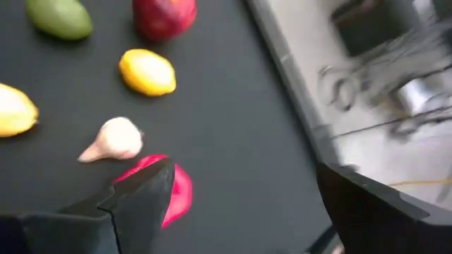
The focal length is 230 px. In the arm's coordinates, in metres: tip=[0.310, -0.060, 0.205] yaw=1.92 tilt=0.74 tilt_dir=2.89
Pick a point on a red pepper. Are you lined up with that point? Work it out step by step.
Red pepper: at (179, 205)
Spot straight below the gripper: (159, 175)
Gap right in the image ≈ 0.007 m
Gap up in the image ≈ -0.031 m
Image right, in the arm's axes = (cos(yaw), sin(yaw)) = (cos(1.92), sin(1.92)) = (-0.342, 0.940)
Image up, in the arm's axes = (-sin(yaw), cos(yaw)) = (-0.940, -0.342)
Move = gap right · image right + gap up · image up = 0.007 · (-0.342, 0.940) + (-0.031) · (-0.940, -0.342) = (0.027, 0.017) m
New position = tip + move = (0.310, -0.060) + (0.027, 0.017) = (0.337, -0.043) m
Distance to move = √(0.027² + 0.017²) = 0.032 m
Lined up (within 0.02 m)? 0.032 ≥ 0.02, so no
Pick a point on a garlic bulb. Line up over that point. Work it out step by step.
Garlic bulb: at (118, 142)
Spot straight below the gripper: (159, 175)
Gap right in the image ≈ -0.055 m
Gap up in the image ≈ 0.034 m
Image right, in the arm's axes = (cos(yaw), sin(yaw)) = (cos(1.92), sin(1.92)) = (-0.342, 0.940)
Image up, in the arm's axes = (-sin(yaw), cos(yaw)) = (-0.940, -0.342)
Move = gap right · image right + gap up · image up = -0.055 · (-0.342, 0.940) + 0.034 · (-0.940, -0.342) = (-0.013, -0.063) m
New position = tip + move = (0.310, -0.060) + (-0.013, -0.063) = (0.297, -0.123) m
Distance to move = √((-0.013)² + (-0.063)²) = 0.064 m
Lined up before moving (within 0.02 m)? 0.064 ≥ 0.02, so no
